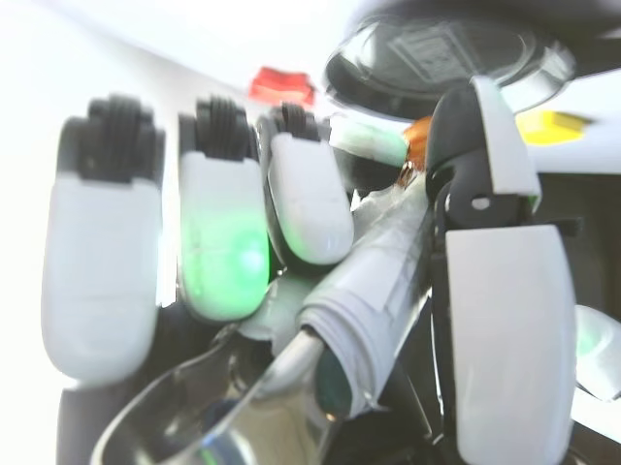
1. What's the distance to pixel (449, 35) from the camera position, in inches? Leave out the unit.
6.7
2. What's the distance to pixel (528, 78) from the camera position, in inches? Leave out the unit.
8.0
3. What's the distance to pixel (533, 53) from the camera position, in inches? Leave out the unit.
7.0
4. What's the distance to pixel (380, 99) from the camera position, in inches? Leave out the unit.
9.7
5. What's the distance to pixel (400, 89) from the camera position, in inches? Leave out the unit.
9.4
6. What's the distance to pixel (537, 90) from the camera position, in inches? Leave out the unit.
8.4
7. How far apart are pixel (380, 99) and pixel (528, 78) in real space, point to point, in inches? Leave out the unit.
4.1
